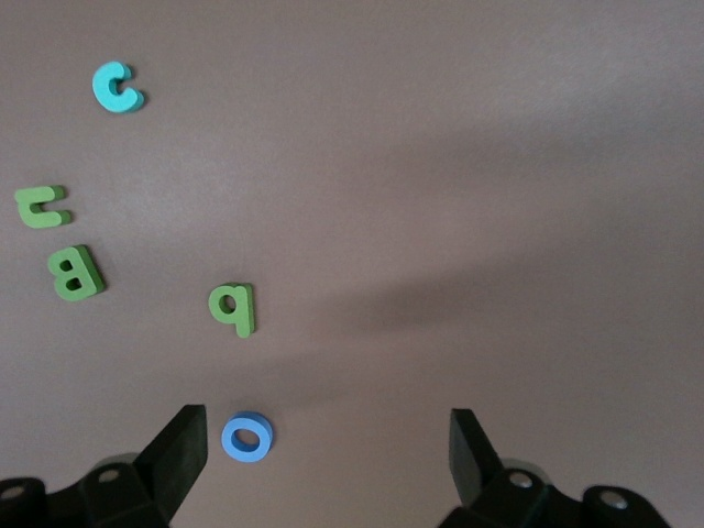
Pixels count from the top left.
Reading the picture as a north-up map, is the small green letter at (79, 281) further south than the teal C-shaped letter at (111, 74)? yes
After spinning the image a full circle, would the small green letter at (79, 281) lie left or right of centre? left
To tow the small green letter at (79, 281) closer to the centre of the photo, which side of it should the rope be tied to, right or left? right
